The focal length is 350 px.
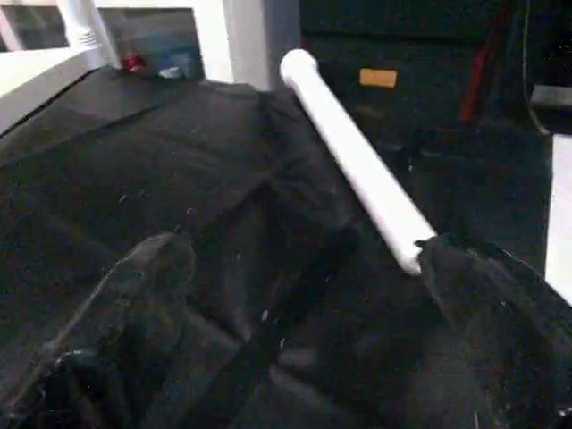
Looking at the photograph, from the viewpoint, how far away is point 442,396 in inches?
6.05

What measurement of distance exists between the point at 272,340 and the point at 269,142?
0.205m

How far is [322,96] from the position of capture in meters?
0.359

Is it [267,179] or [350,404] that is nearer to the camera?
[350,404]

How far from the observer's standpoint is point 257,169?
0.299m

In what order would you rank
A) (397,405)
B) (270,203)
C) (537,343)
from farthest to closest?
(270,203) → (397,405) → (537,343)

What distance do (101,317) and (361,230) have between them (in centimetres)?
19.3

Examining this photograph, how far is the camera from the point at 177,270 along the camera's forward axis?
0.288 feet

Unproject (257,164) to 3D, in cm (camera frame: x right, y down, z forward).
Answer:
(-2.4, -4.6, 30.5)

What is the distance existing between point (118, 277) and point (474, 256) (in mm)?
78

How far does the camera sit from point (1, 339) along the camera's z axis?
0.183 metres

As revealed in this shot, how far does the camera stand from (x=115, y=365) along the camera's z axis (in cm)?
6.3

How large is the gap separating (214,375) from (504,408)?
5.12 inches

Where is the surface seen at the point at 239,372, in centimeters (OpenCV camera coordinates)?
(-2.1, 7.4, 16.6)

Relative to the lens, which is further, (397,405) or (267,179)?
(267,179)

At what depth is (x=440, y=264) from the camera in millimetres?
87

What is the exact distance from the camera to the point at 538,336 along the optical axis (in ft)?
0.200
